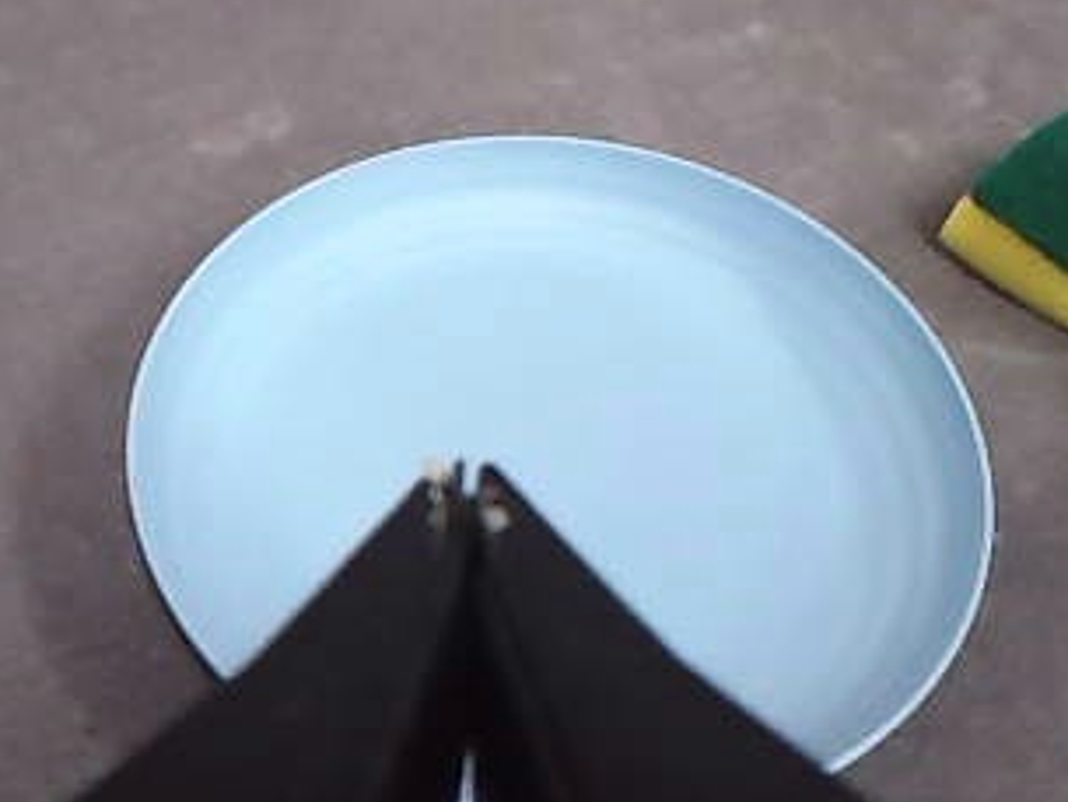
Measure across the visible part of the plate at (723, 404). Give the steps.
Physical size ≈ 20.4 cm
Edge pixels: (141, 364), (989, 496)
Apparent size = √((989 − 141)² + (496 − 364)²) = 858 px
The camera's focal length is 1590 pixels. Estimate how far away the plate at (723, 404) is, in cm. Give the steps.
Depth = focal length × physical size ÷ apparent size = 1590 × 20.4 ÷ 858 = 37.8 cm
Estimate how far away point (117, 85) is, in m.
0.501
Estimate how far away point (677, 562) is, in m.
0.375
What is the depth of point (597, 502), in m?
0.386
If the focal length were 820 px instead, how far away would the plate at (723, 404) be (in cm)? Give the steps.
Depth = focal length × physical size ÷ apparent size = 820 × 20.4 ÷ 858 = 19.5 cm
